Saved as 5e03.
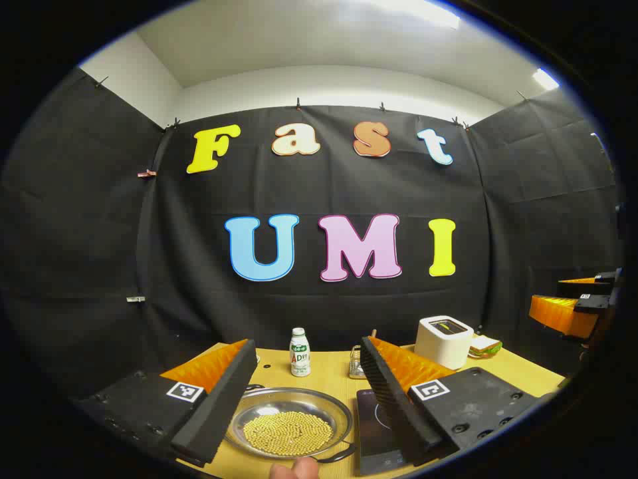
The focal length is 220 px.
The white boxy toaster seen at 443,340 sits 470 millimetres from the camera.
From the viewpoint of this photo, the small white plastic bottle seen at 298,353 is 574 millimetres away.
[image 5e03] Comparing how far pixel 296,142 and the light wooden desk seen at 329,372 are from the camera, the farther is pixel 296,142.
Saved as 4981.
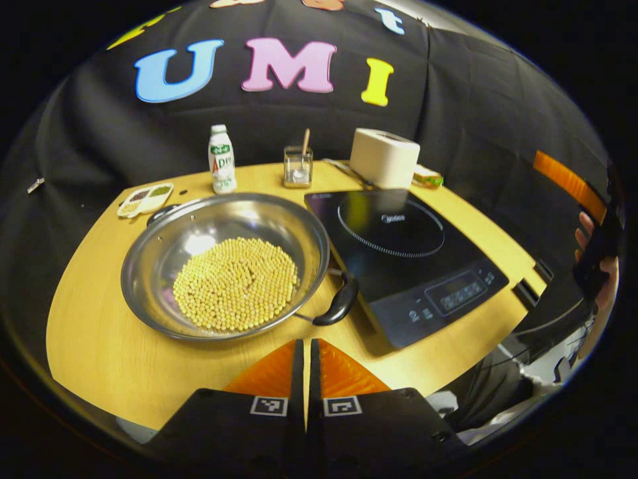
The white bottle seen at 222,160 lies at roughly 457 millimetres from the camera.
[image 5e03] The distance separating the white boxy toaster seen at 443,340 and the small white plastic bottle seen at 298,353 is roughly 441 millimetres.
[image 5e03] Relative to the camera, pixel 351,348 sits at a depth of 877 millimetres.
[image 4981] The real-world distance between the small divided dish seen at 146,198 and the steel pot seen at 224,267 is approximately 447 millimetres.
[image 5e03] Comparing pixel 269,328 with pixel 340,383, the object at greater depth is pixel 269,328.
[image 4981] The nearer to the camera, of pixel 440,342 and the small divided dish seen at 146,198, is pixel 440,342.
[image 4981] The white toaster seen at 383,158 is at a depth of 527 millimetres.
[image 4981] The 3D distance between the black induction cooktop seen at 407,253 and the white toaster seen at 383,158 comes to 359 millimetres.
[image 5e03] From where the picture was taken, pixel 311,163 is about 974 millimetres away.
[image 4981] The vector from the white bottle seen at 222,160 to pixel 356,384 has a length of 550 millimetres.
